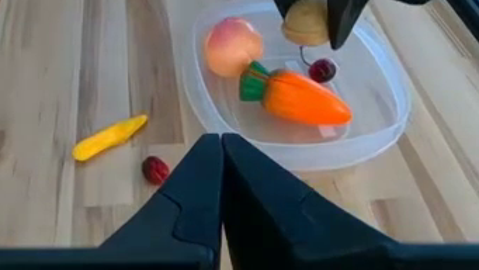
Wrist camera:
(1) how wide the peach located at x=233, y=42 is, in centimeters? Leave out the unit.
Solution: 5.1
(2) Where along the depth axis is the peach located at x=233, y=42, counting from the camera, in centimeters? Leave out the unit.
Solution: 40.1
